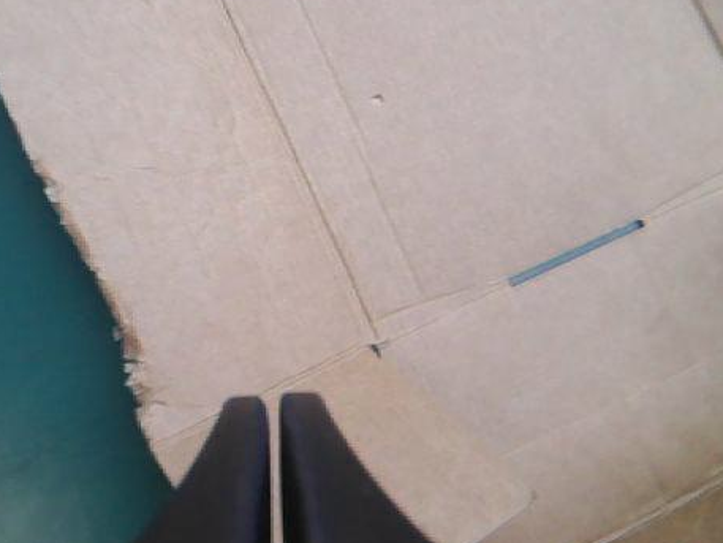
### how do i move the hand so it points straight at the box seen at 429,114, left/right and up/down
0.069 m to the right / 0.009 m up

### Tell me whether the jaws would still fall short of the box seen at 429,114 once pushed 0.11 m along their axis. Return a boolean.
true

